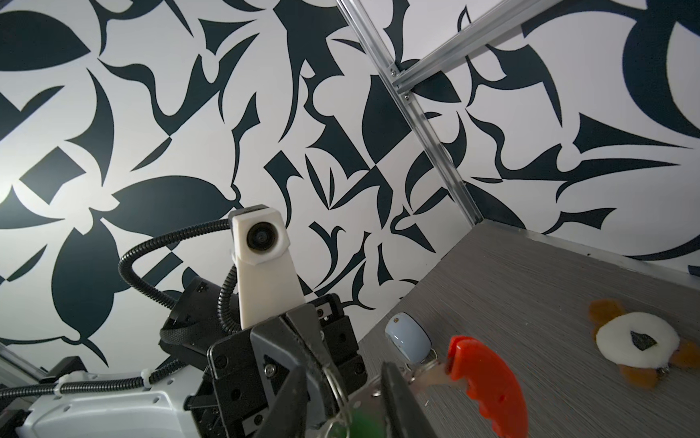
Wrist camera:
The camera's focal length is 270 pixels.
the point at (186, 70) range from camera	56 cm
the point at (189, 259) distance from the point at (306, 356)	60 cm
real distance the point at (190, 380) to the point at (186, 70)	56 cm
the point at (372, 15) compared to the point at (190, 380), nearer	The point at (190, 380)
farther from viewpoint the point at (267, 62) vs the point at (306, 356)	The point at (267, 62)
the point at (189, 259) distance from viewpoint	62 cm
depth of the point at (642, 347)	33 cm
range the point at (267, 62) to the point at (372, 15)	25 cm
